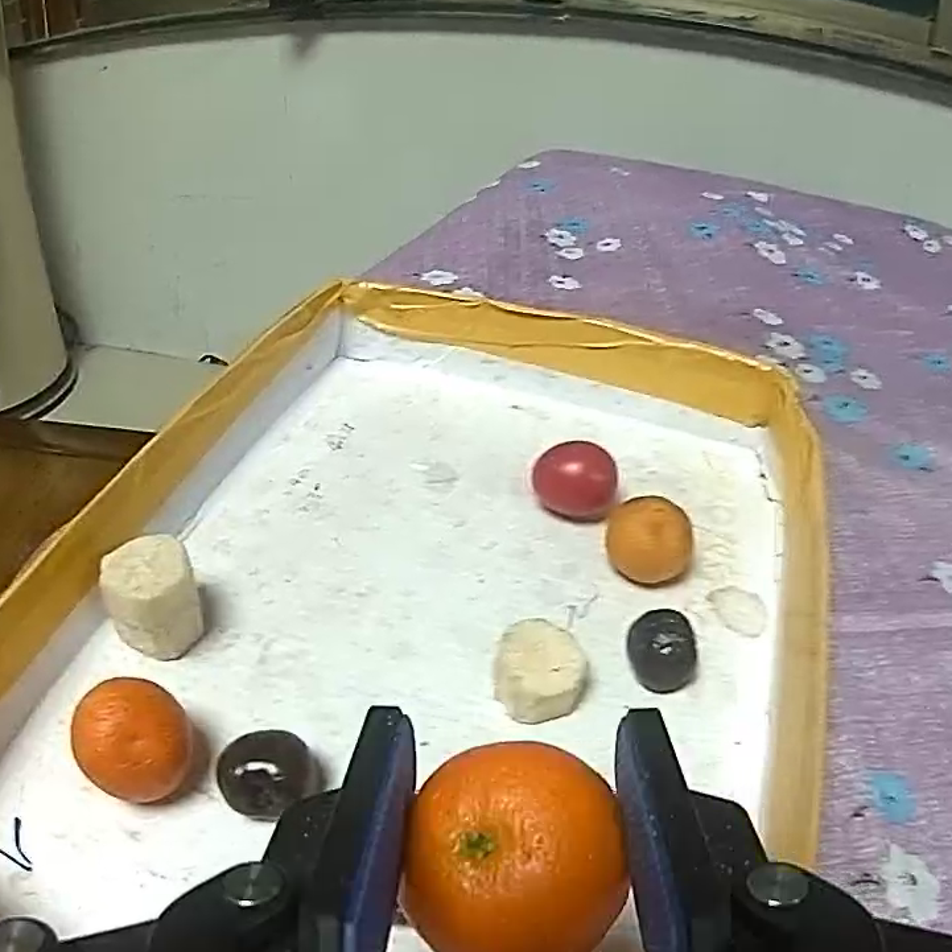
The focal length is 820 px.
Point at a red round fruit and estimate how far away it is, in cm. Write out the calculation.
Location: (573, 479)
Opposite edges: (531, 481), (618, 481)
Apparent size = 618 - 531 = 87 px
True size: about 3.2 cm
Distance from the camera = focal length * true size / apparent size = 820 * 3.2 / 87 = 30.2 cm
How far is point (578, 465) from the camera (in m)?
0.296
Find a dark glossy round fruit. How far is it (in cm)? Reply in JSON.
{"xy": [263, 773], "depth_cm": 19.6}
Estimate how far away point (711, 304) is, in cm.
47.6
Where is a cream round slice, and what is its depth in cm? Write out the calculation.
Location: (540, 671)
Opposite edges: (511, 626), (565, 716)
Apparent size = sqrt((565 - 511)^2 + (716 - 626)^2) = 105 px
True size: about 3.1 cm
Distance from the camera = focal length * true size / apparent size = 820 * 3.1 / 105 = 24.2 cm
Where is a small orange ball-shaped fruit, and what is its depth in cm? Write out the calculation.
Location: (650, 539)
Opposite edges: (649, 495), (649, 588)
Apparent size = 588 - 495 = 93 px
True size: about 3.2 cm
Distance from the camera = focal length * true size / apparent size = 820 * 3.2 / 93 = 28.2 cm
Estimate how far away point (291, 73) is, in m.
1.339
